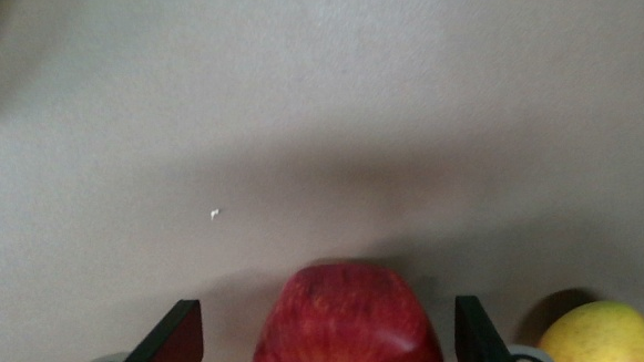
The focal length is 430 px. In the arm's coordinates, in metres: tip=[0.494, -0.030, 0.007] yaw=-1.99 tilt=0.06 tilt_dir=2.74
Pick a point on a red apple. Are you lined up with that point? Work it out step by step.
Red apple: pixel (345, 335)
Going straight down, the gripper lands at: (331, 307)
Offset right in the picture ≈ 0.007 m
Offset up in the picture ≈ 0.012 m (measured parallel to the ground, though from here the point appears below the landing spot)
Picture right, in the arm's axes = (cos(yaw), sin(yaw)) = (cos(-1.99), sin(-1.99)) = (-0.407, -0.913)
Picture up, in the arm's axes = (-sin(yaw), cos(yaw)) = (0.913, -0.407)
Move = offset right × picture right + offset up × picture up = 0.007 × (-0.407, -0.913) + 0.012 × (0.913, -0.407) = (0.008, -0.011) m
Goal = tip + move = (0.494, -0.030) + (0.008, -0.011) = (0.502, -0.041) m
Length of the move = √(0.008² + (-0.011)²) = 0.014 m
Lined up (within 0.02 m)? 0.014 < 0.02, so yes
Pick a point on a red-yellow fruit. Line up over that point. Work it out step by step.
Red-yellow fruit: pixel (621, 352)
Going straight down, the gripper lands at: (331, 307)
Offset right in the picture ≈ 0.100 m
Offset up in the picture ≈ -0.008 m
Picture right, in the arm's axes = (cos(yaw), sin(yaw)) = (cos(-1.99), sin(-1.99)) = (-0.407, -0.913)
Picture up, in the arm's axes = (-sin(yaw), cos(yaw)) = (0.913, -0.407)
Move = offset right × picture right + offset up × picture up = 0.100 × (-0.407, -0.913) + (-0.008) × (0.913, -0.407) = (-0.048, -0.088) m
Goal = tip + move = (0.494, -0.030) + (-0.048, -0.088) = (0.446, -0.118) m
Length of the move = √((-0.048)² + (-0.088)²) = 0.100 m
Lined up already (within 0.02 m)? 0.100 ≥ 0.02, so no
